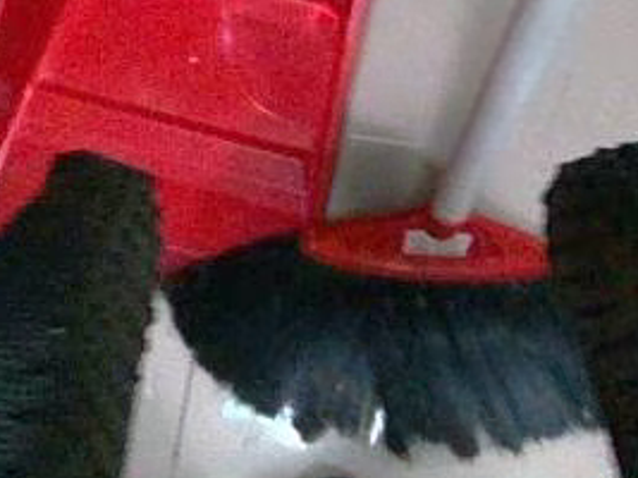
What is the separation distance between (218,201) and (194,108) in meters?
0.065

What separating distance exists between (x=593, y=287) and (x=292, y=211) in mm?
538

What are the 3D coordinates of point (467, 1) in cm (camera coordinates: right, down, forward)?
(10.1, -16.2, 63.9)

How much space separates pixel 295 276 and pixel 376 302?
5.3 cm

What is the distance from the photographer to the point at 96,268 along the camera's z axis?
8.0cm

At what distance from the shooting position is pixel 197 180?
0.635 metres

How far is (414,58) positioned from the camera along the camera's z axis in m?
0.638

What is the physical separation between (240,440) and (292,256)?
126mm

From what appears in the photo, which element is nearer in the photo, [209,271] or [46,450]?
[46,450]

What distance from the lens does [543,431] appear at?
2.006ft

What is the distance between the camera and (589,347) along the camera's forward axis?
9.6 centimetres

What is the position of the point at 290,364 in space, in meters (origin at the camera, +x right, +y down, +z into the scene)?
(-0.018, 0.076, 0.614)

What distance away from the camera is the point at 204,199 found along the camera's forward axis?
0.636 metres

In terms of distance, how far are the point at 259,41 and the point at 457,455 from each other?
295mm

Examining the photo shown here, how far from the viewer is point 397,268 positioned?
563 mm

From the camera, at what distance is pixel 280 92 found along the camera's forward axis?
2.090ft

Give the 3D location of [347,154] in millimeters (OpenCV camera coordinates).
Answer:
(19, -58, 636)

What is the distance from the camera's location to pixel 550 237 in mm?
105
